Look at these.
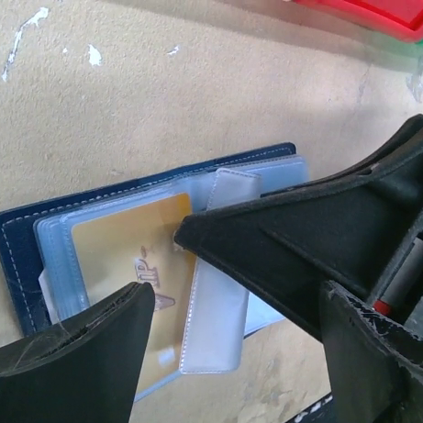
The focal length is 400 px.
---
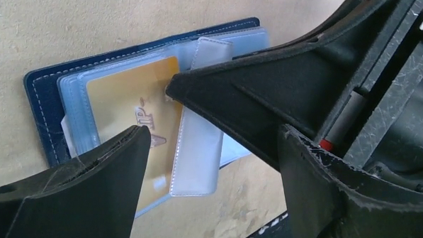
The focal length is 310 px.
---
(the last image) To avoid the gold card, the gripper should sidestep right.
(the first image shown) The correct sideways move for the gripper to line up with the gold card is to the left.
